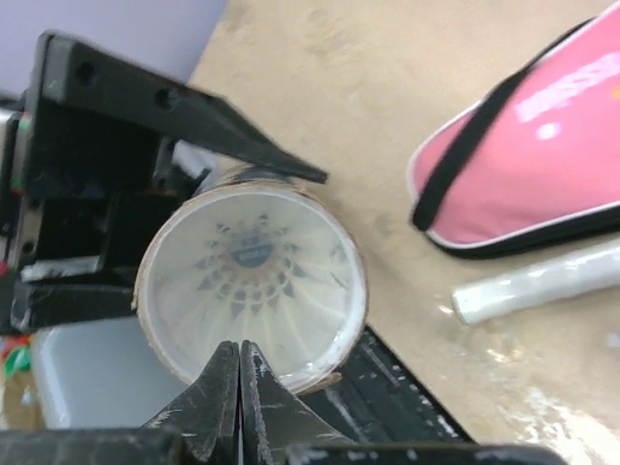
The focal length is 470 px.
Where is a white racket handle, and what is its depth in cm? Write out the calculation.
Pixel: (584, 270)
Endpoints: (534, 265), (545, 303)
Size in pixels = √((545 − 534)² + (303 − 265)²) = 40 px
Real size ≈ 2.5 cm
Depth = focal length × real size ÷ size in pixels = 470 × 2.5 ÷ 40 = 29.4 cm
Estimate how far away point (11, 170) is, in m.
0.187
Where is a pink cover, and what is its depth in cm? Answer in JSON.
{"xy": [543, 167], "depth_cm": 29.5}
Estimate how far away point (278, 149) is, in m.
0.208
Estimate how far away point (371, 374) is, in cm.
39.3
